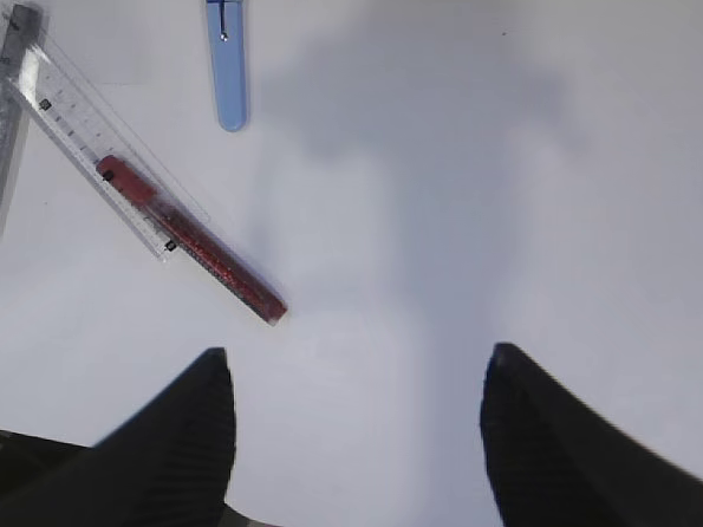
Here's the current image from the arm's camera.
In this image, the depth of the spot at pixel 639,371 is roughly 0.336 metres.
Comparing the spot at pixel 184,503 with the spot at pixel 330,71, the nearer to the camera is the spot at pixel 184,503.
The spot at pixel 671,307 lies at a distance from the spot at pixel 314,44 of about 0.251 metres.
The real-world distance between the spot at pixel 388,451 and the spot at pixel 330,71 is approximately 0.221 metres.
